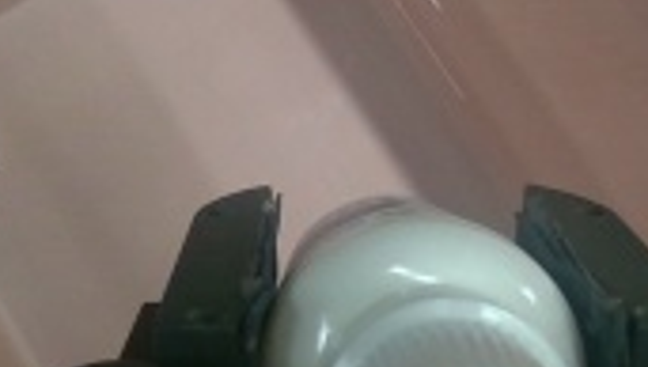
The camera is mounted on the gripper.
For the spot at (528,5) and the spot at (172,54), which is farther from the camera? The spot at (172,54)
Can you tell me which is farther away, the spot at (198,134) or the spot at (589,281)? The spot at (198,134)
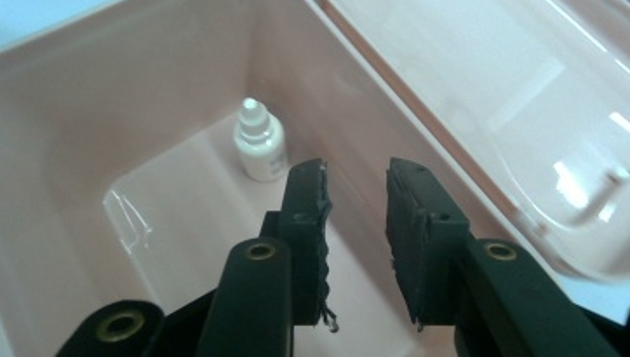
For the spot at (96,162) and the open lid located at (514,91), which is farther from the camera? The spot at (96,162)
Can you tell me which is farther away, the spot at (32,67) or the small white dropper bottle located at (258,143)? The small white dropper bottle located at (258,143)
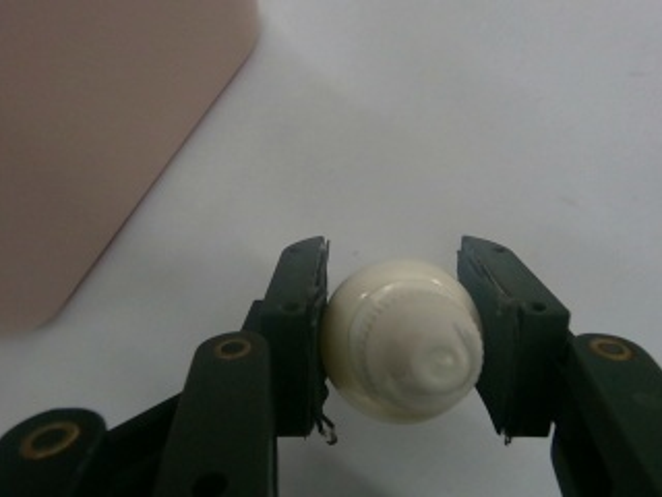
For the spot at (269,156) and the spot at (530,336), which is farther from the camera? The spot at (269,156)
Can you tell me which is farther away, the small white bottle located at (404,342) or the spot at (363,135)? The spot at (363,135)
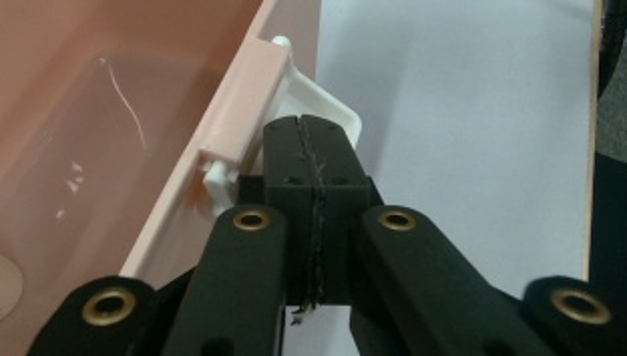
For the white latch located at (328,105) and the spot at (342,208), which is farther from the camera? The white latch located at (328,105)
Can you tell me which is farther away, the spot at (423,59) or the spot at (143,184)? The spot at (423,59)
